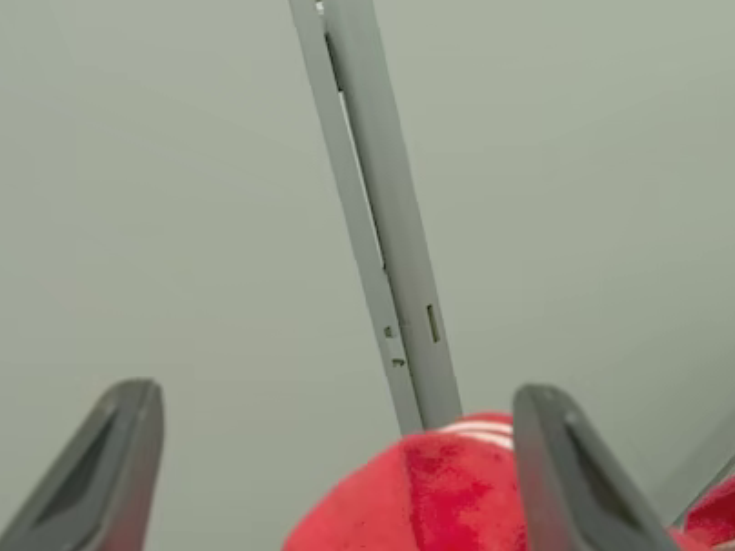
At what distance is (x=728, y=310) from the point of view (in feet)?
3.964

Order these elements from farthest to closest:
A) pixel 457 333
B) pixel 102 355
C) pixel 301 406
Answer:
pixel 457 333 > pixel 301 406 > pixel 102 355

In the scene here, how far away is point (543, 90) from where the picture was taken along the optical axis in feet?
2.951

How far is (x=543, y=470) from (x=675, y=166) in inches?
42.14

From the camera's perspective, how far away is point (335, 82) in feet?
2.342

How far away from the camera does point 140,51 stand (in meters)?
0.566

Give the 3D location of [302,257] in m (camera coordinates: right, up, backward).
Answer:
(-0.048, 0.014, -0.678)

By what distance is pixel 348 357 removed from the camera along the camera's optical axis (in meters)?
0.713

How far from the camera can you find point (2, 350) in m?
0.496

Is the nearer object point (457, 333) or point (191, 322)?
point (191, 322)

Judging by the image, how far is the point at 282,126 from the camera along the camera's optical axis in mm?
662

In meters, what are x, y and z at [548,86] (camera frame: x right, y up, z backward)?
(0.178, 0.185, -0.904)

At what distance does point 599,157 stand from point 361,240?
0.365m

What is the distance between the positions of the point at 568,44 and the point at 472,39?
0.521 feet

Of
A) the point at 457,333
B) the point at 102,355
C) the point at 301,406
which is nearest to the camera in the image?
the point at 102,355

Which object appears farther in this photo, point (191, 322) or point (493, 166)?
point (493, 166)

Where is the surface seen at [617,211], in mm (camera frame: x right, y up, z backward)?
(277, 69, -1006)

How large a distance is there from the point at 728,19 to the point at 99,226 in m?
0.952

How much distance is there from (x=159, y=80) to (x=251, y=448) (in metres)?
0.264

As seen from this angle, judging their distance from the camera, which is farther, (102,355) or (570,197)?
(570,197)

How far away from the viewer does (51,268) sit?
519mm

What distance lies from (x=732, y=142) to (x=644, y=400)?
0.389 meters

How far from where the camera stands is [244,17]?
2.076ft
